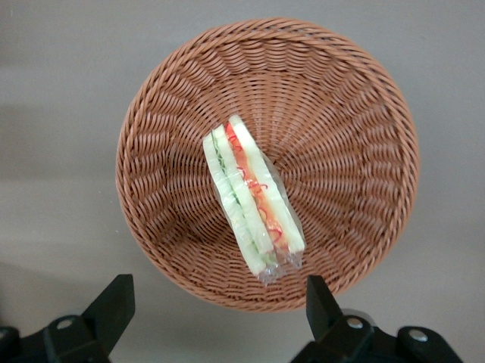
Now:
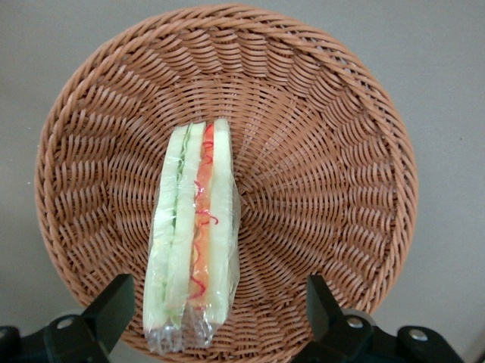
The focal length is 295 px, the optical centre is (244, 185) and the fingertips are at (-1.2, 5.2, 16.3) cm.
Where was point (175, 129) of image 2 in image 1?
[203, 139]
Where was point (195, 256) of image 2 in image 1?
[263, 215]
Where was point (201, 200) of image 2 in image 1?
[248, 177]
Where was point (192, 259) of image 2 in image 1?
[262, 218]
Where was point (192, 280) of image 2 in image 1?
[269, 231]
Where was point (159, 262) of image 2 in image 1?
[242, 229]
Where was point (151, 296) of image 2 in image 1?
[248, 252]
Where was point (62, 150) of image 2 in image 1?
[133, 170]
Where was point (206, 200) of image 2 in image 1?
[251, 175]
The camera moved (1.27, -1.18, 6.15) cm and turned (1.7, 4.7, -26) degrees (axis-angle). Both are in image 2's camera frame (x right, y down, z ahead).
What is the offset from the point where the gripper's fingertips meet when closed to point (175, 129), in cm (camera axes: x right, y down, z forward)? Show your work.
Same point in image 1: (203, 139)
Lens distortion: small
With the camera's turn undone = (203, 139) rotated by (-1.7, -4.7, 26) degrees = (202, 128)
Parallax in x = 202 - 175 = 27 px
Pixels from centre = 202 - 244 = -42 px
Depth = (focal length * move right - pixels from centre * move ahead) / parallax = (295 * 1.27 - (-42) * 6.15) / 27 = (374.65 - (-258.3)) / 27 = 632.95 / 27 = 23.4 cm
Right of the camera = (x - centre x) * depth / focal length = (175 - 244) * 23.4 / 295 = -5.5 cm
Down from the camera = (y - centre y) * depth / focal length = (129 - 185) * 23.4 / 295 = -4.4 cm
From the fingertips = (right, down, depth) - fingertips = (-5.5, -4.4, 23.4) - (-1.2, 5.2, 16.3) = (-4.3, -9.6, 7.1) cm
Between the fingers? no
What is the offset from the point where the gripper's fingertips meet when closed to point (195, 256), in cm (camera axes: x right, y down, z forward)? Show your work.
Same point in image 1: (263, 215)
Lens distortion: small
With the camera's turn undone = (263, 215) rotated by (-1.7, -4.7, 26) degrees = (223, 223)
Parallax in y = 223 - 256 = -33 px
Pixels from centre = 223 - 185 = 38 px
Depth = (focal length * move down - pixels from centre * move ahead) / parallax = (295 * (-1.18) - 38 * 6.15) / (-33) = (-348.1 - 233.7) / (-33) = -581.8 / (-33) = 17.6 cm
Right of the camera = (x - centre x) * depth / focal length = (195 - 244) * 17.6 / 295 = -2.9 cm
Down from the camera = (y - centre y) * depth / focal length = (256 - 185) * 17.6 / 295 = 4.2 cm
From the fingertips = (right, down, depth) - fingertips = (-2.9, 4.2, 17.6) - (-1.2, 5.2, 16.3) = (-1.7, -1.0, 1.3) cm
Between the fingers? maybe
